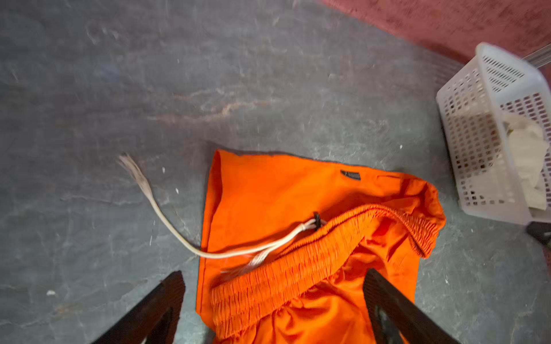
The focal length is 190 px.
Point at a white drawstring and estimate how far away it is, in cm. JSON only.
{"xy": [127, 162], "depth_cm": 22.7}
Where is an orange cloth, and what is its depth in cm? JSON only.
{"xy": [297, 300], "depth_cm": 24.0}
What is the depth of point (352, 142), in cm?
35.3
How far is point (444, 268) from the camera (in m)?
0.361
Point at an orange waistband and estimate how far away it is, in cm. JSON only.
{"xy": [247, 297], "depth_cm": 21.9}
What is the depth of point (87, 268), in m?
0.195
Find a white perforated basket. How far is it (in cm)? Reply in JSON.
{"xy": [498, 84], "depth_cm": 46.9}
